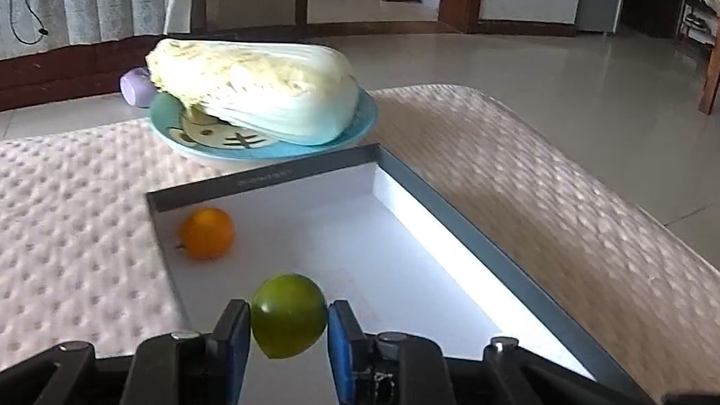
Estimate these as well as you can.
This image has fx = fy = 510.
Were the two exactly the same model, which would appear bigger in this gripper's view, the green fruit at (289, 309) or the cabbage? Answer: the green fruit
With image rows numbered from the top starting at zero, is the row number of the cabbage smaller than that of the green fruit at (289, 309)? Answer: yes
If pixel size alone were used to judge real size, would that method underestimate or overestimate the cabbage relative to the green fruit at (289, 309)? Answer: underestimate
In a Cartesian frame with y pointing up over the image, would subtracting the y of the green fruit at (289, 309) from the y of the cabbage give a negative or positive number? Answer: positive
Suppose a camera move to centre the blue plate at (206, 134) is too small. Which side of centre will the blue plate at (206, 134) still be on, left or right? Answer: left
